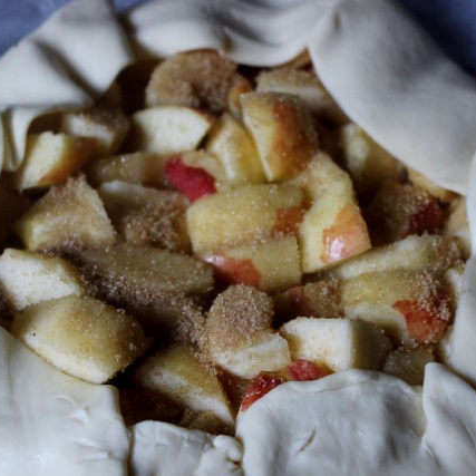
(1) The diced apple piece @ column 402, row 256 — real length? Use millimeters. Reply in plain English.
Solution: In real life, the diced apple piece @ column 402, row 256 is about 40 mm long.
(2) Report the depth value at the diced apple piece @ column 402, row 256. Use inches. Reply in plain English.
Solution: The camera sees the diced apple piece @ column 402, row 256 at a depth of 14.4 in.
